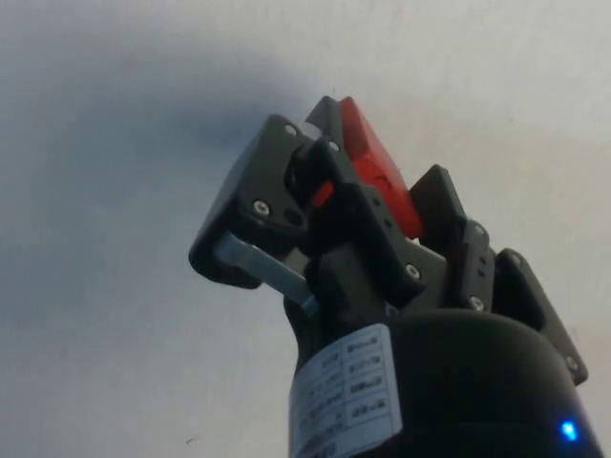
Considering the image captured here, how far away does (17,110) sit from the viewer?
0.302 m

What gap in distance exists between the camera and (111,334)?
414mm

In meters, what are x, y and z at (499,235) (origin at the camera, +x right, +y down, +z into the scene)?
(0.134, -0.003, 0.406)

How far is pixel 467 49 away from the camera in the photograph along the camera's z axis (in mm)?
315

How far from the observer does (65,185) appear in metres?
0.333

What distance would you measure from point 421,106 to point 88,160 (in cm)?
19.0

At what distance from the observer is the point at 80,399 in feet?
1.486

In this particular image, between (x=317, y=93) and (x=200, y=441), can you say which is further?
(x=200, y=441)

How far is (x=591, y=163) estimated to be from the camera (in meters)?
0.377

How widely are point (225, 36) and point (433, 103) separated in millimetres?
122

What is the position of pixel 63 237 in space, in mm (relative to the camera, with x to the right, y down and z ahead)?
(-148, -1, 356)

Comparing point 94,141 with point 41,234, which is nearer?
point 94,141

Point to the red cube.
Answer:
(376, 177)

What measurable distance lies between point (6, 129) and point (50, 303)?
0.425 feet

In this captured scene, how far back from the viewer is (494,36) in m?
0.312

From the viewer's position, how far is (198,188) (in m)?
0.347

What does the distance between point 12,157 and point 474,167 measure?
26.9 centimetres
